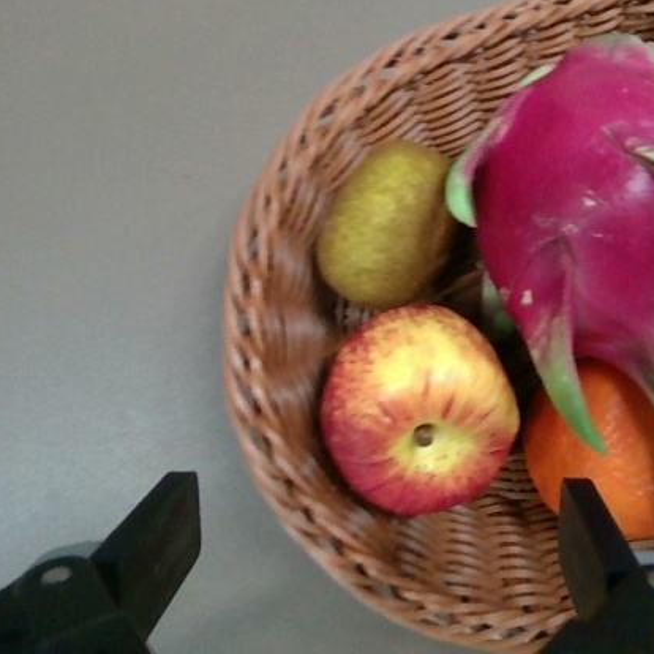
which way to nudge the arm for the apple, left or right right
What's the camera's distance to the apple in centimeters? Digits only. 20.1
